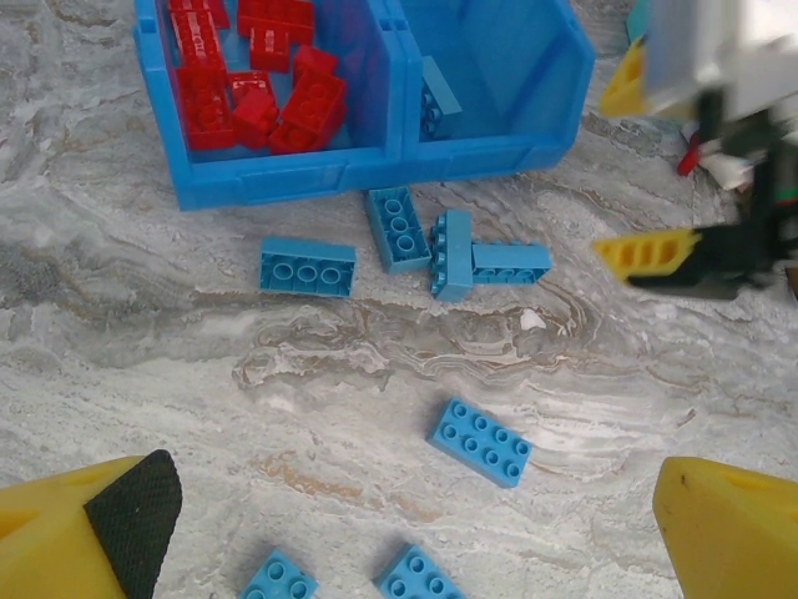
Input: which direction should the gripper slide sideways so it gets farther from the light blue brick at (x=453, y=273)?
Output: Left.
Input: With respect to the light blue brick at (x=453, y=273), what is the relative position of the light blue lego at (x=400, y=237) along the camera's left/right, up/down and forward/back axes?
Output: Left: 1.5 inches, then up: 1.1 inches, then forward: 0.4 inches.
